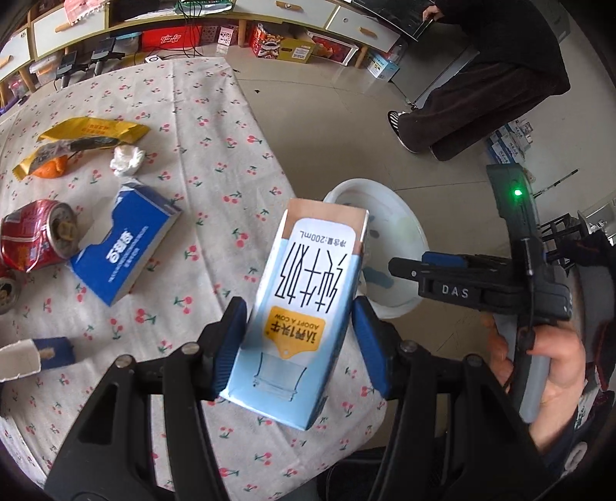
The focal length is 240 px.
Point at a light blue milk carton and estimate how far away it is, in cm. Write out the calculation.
Position in the image: (308, 301)
Opposite edges: (256, 295), (348, 325)
Span in the image = sqrt((348 - 256)^2 + (325 - 295)^2) = 97 px
Real span ≈ 4.5 cm
Distance = focal length * real span / span in the image = 240 * 4.5 / 97 = 11.1 cm
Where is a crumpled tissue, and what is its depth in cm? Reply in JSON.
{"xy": [127, 160], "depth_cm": 16.8}
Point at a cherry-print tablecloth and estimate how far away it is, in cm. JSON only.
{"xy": [216, 135], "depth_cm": 23.1}
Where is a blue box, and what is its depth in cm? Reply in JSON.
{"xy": [127, 247], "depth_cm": 14.6}
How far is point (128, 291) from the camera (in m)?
0.150
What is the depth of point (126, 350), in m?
0.133
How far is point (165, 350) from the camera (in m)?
0.146
